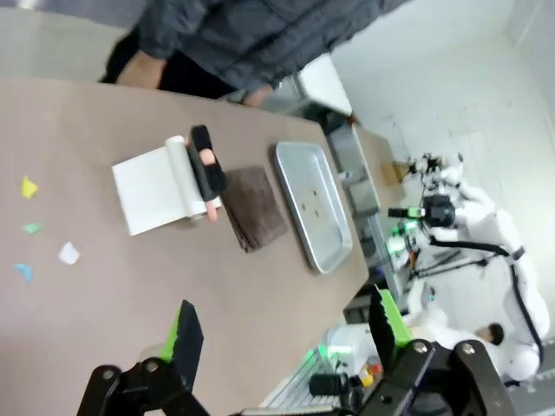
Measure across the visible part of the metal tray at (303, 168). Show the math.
Physical size ≈ 37.4 cm
Opposite edges: (294, 142), (335, 266)
Apparent size = √((335 − 294)² + (266 − 142)²) = 131 px
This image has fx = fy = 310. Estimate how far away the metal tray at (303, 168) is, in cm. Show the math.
Depth = focal length × physical size / apparent size = 310 × 37.4 / 131 = 88.5 cm
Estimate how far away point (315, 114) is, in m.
4.213
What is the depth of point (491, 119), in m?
3.214
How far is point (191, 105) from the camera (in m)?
0.574
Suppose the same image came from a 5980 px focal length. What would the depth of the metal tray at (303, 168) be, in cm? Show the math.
Depth = focal length × physical size / apparent size = 5980 × 37.4 / 131 = 1707.3 cm
